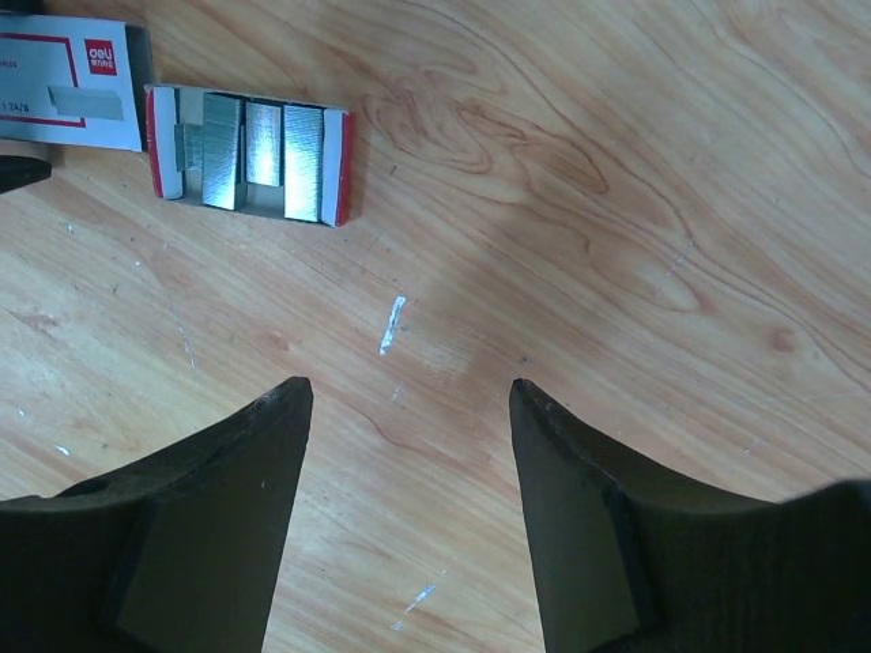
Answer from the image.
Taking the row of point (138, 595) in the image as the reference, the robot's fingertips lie above it.
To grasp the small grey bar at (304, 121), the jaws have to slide left.
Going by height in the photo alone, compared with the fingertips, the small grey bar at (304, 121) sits higher.
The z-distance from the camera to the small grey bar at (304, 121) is 0.168 m.
